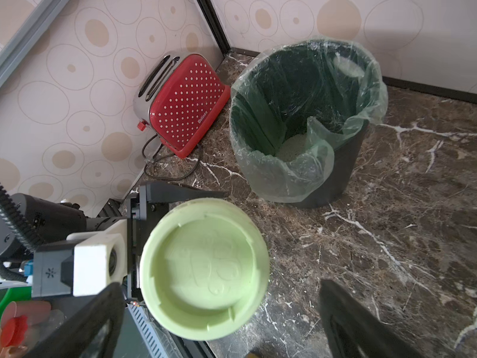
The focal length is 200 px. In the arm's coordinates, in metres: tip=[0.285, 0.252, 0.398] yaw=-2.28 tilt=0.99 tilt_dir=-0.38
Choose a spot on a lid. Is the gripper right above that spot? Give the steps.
Lid: at (204, 272)
Where the gripper would land: (245, 289)
Offset right in the image ~ -0.021 m
Offset up in the image ~ 0.008 m
Image right, in the arm's axes = (cos(yaw), sin(yaw)) = (cos(-2.28), sin(-2.28)) = (-0.651, -0.759)
Image up, in the arm's axes = (-sin(yaw), cos(yaw)) = (0.759, -0.651)
Move = offset right * image right + offset up * image up = -0.021 * (-0.651, -0.759) + 0.008 * (0.759, -0.651) = (0.020, 0.011) m
Target = tip + move = (0.285, 0.252) + (0.020, 0.011) = (0.305, 0.263) m
Length of the move = sqrt(0.020**2 + 0.011**2) = 0.023 m
Lined up (within 0.02 m)? 0.023 >= 0.02, so no
